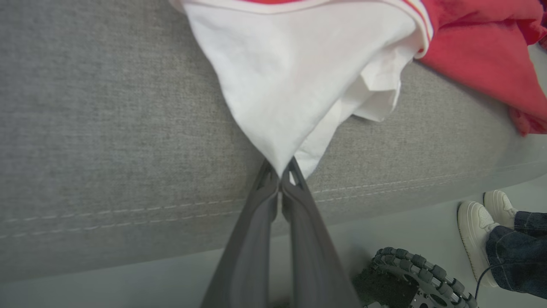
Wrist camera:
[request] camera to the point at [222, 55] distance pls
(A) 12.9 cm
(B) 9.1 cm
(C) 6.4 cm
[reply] (B)
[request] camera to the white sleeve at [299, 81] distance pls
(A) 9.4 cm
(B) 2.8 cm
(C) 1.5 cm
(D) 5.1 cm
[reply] (A)
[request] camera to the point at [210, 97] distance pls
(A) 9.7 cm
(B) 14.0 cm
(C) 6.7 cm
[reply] (A)
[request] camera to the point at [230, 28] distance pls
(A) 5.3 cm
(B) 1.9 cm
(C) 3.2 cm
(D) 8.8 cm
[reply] (D)
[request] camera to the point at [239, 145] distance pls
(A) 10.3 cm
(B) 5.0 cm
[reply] (A)
